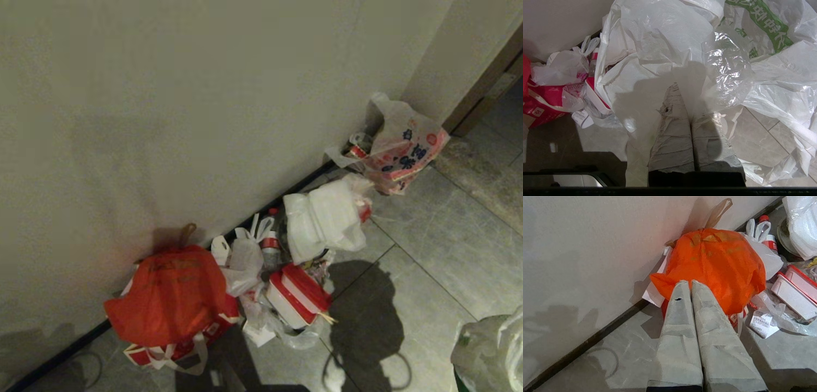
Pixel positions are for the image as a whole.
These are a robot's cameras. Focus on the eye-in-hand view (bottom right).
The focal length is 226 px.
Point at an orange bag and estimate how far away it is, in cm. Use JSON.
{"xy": [721, 258], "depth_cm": 45.7}
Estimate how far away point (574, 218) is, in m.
0.306
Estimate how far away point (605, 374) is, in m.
0.678
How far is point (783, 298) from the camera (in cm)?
67.1
